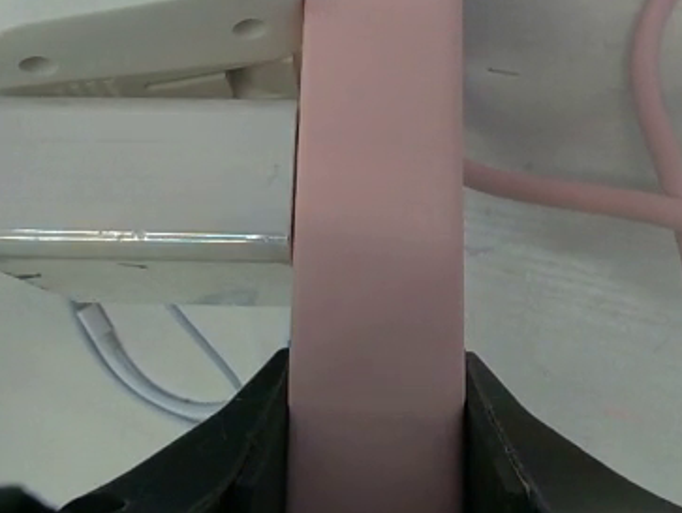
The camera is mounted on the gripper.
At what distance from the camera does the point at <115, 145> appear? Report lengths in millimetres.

approximately 123 millimetres

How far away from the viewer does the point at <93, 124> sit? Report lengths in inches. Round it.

approximately 5 inches

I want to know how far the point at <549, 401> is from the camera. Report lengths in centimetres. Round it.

approximately 25 centimetres

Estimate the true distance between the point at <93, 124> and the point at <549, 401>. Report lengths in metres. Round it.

approximately 0.18 metres

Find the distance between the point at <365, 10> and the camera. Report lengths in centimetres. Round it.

approximately 12 centimetres

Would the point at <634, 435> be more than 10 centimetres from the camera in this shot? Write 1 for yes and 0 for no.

1

